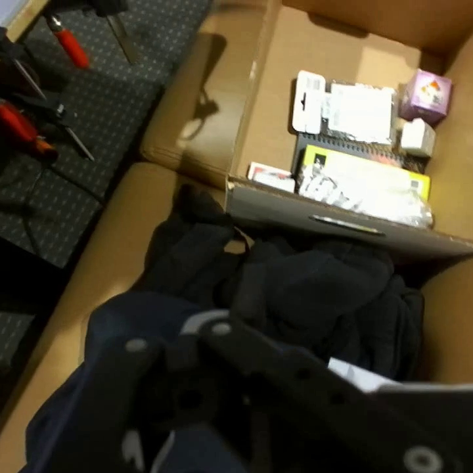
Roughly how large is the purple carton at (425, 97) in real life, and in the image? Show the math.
Actual size ≈ 7.4 cm
Opposite edges: (404, 92), (449, 103)
Apparent size = √((449 - 404)² + (103 - 92)²) = 46 px
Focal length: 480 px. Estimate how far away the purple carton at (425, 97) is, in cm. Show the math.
Depth = focal length · actual size / apparent size = 480 · 7.4 / 46 = 77.2 cm
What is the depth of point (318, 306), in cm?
56.9
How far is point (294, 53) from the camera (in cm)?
84.7
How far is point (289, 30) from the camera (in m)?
0.859
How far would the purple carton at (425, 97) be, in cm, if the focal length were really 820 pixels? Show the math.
Depth = focal length · actual size / apparent size = 820 · 7.4 / 46 = 131.9 cm
